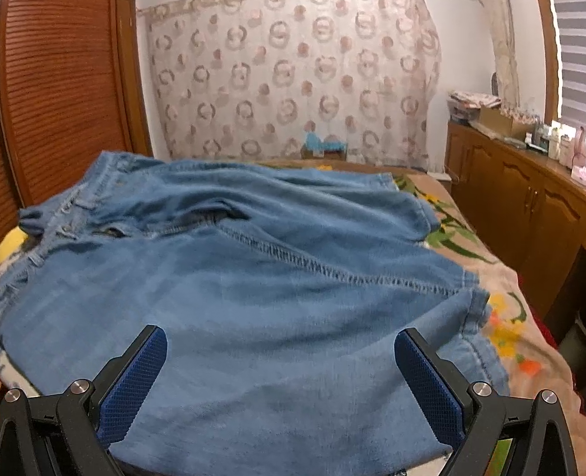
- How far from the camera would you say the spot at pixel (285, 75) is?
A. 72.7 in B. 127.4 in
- A
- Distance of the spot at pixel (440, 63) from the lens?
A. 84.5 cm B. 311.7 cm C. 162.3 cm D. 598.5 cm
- C
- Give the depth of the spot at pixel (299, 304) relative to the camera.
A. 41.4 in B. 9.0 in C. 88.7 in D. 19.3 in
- B
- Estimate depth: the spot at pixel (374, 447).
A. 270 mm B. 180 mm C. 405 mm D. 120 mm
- D
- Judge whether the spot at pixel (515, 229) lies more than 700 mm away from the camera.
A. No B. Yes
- B
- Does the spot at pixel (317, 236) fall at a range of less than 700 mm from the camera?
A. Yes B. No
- A
